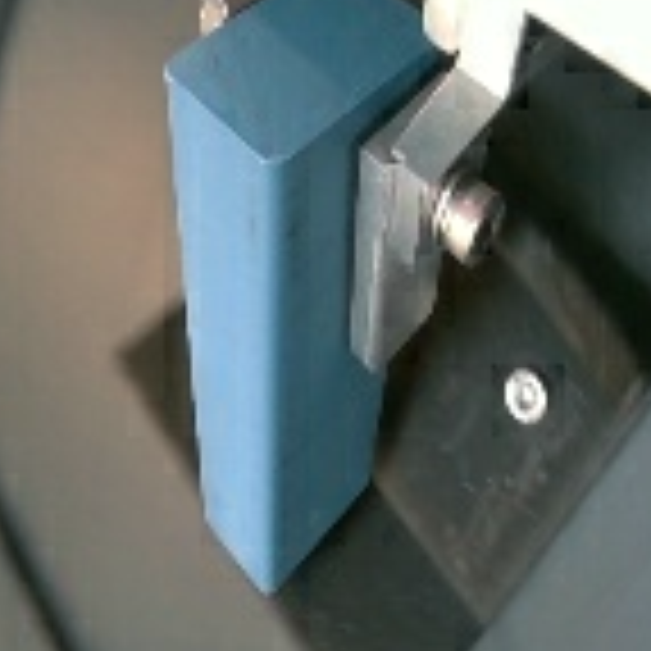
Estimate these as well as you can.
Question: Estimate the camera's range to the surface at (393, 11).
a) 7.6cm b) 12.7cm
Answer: b

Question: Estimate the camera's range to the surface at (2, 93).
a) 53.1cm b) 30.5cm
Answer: b

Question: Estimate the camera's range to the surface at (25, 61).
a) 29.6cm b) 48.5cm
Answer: a

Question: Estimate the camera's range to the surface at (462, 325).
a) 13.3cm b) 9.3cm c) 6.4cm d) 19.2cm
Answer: d

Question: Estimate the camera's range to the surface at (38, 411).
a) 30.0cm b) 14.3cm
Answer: a

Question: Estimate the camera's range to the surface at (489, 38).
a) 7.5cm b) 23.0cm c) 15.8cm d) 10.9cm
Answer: d

